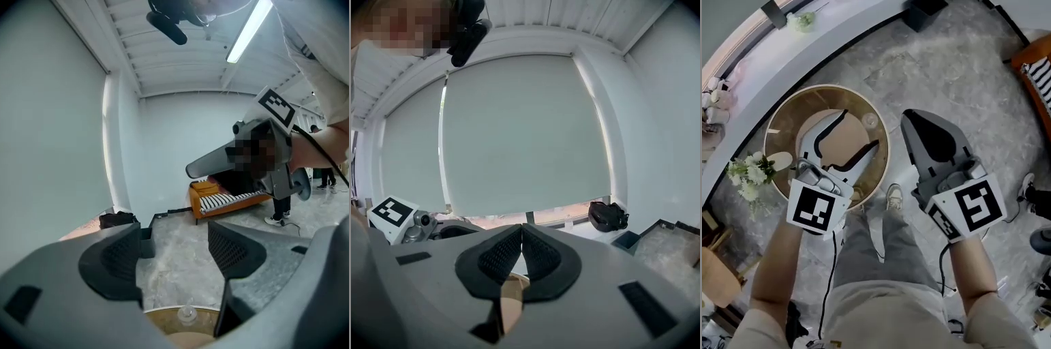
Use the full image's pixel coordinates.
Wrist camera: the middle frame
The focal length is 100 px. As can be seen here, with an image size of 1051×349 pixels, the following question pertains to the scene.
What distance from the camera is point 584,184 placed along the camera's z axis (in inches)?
37.72

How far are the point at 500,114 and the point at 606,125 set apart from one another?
1140 millimetres

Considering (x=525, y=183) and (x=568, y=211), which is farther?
(x=568, y=211)

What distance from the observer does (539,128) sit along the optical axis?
94.6 cm

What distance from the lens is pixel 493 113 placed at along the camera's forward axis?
0.94m

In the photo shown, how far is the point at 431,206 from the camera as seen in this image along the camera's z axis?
3.170 feet

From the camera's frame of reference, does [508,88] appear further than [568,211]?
No

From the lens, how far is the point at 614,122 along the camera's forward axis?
0.79 m

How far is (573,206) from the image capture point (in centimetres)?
121.2

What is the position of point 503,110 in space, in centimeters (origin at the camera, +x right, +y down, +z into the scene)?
(-22.4, -65.1, 94.1)

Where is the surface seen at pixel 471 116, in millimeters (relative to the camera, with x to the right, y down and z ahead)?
(-572, -625, 943)

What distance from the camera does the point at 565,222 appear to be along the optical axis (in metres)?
0.94

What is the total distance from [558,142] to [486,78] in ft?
3.83

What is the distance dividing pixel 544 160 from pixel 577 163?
0.34m

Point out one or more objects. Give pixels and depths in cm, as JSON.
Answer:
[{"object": "black bag", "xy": [608, 215], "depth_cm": 70.8}]

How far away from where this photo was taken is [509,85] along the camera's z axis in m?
0.94

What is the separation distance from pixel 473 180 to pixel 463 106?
2.793ft
